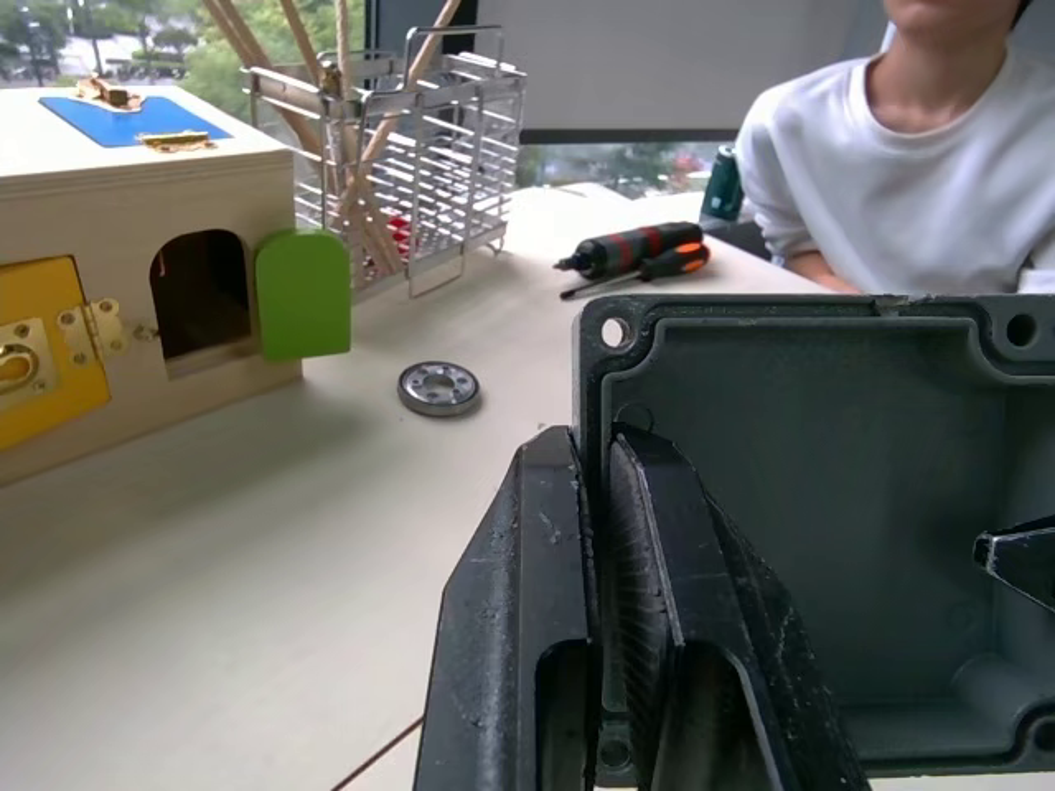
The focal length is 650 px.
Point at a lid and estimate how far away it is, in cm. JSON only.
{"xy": [823, 511], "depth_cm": 10.9}
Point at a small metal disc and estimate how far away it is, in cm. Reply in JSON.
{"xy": [437, 389], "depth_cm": 38.5}
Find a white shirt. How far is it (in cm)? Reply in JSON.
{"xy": [897, 157], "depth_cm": 74.3}
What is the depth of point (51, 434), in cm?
28.4
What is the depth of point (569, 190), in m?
0.802
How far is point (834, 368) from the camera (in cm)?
10.6
